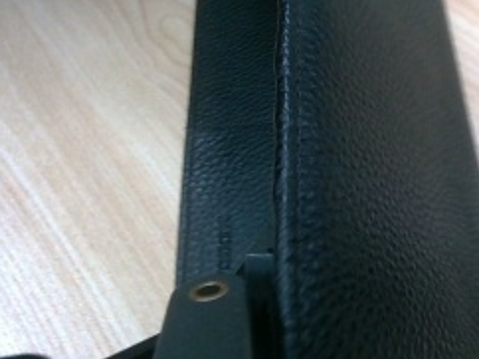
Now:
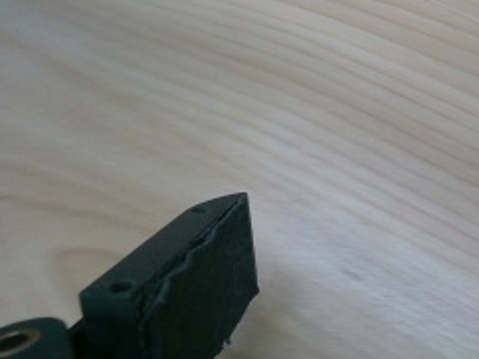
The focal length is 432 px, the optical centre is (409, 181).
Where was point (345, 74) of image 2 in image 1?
out of view
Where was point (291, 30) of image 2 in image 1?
out of view
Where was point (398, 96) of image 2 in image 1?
out of view
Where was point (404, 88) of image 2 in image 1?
out of view
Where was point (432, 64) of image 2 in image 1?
out of view
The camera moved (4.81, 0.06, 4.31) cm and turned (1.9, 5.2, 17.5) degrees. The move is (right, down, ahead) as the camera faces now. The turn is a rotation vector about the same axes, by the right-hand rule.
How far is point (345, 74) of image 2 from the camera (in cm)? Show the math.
Match in image 1: out of view, so can't triangulate
Depth ~ 13.7 cm
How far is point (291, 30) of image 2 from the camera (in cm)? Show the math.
Match in image 1: out of view, so can't triangulate
Depth ~ 14.5 cm
